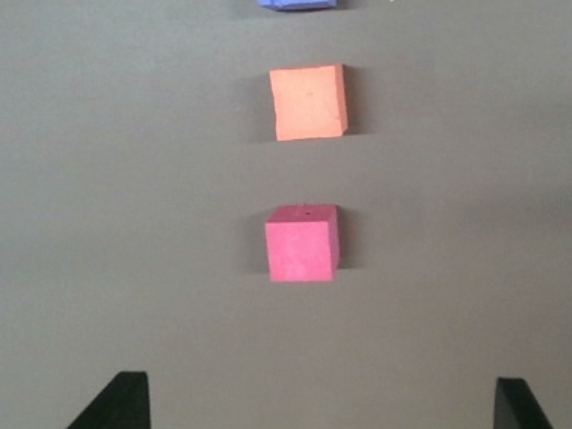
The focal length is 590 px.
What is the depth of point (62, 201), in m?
0.62
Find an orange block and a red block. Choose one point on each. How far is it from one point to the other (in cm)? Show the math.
Orange block: at (310, 92), depth ≈ 51.7 cm
Red block: at (302, 231), depth ≈ 54.5 cm
Gap in the image plane ≈ 12.5 cm
Depth gap = 54.5 − 51.7 = 2.8 cm
Straight-line distance = √(gap in the image plane² + depth gap²) = √(12.5² + 2.8²) = 12.8 cm
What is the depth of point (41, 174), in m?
0.61
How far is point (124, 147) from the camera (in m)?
0.60
